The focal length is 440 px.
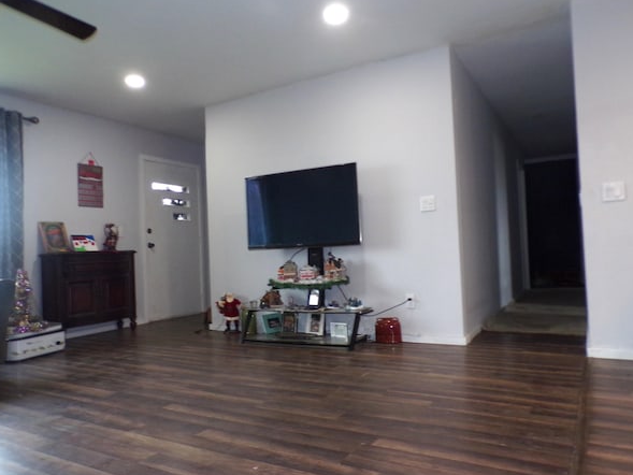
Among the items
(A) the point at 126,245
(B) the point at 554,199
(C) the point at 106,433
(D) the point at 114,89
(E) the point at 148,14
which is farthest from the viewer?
(B) the point at 554,199

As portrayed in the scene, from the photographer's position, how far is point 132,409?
89.7 inches

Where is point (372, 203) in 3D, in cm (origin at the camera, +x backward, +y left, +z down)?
(-379, -49, -29)

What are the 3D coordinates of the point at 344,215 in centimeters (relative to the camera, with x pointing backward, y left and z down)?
(-366, -23, -19)

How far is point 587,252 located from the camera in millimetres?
2898

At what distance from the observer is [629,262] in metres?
2.79

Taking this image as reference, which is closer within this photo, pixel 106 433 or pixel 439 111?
pixel 106 433

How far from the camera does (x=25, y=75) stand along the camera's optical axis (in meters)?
3.76

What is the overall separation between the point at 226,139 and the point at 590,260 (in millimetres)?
3458

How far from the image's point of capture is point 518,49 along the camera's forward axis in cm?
363

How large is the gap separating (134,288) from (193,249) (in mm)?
1176

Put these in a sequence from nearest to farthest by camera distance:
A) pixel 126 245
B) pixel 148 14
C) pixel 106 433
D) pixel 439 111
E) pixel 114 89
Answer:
pixel 106 433 → pixel 148 14 → pixel 439 111 → pixel 114 89 → pixel 126 245

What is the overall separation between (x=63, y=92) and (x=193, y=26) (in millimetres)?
1965

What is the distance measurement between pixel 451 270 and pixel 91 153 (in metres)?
4.07

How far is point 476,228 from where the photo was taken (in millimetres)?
4100

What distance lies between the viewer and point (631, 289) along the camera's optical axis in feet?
9.14

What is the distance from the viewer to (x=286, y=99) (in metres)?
4.23

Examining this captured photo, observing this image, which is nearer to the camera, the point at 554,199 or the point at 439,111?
the point at 439,111

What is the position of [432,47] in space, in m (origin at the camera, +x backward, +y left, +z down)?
(-3.52, -0.94, -1.53)

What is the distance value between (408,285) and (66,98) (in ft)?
12.4

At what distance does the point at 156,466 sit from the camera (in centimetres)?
164

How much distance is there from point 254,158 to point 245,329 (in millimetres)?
1695

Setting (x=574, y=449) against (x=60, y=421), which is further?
(x=60, y=421)
